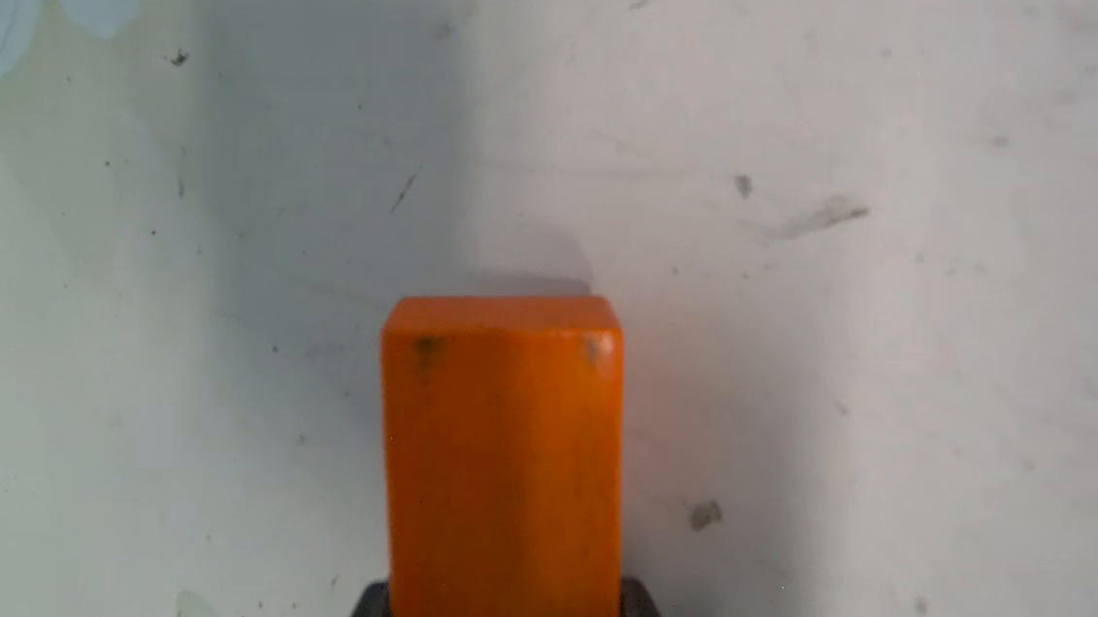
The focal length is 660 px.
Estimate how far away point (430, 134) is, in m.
0.104
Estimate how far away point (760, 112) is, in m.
0.079
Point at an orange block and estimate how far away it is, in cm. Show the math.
Pixel: (504, 371)
Edges: (390, 545), (619, 545)
Size in the image = 619 - 390 = 229 px
True size ≈ 2.7 cm
Distance from the camera = focal length · true size / size in the image = 660 · 2.7 / 229 = 7.8 cm
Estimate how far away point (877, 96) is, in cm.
7.3
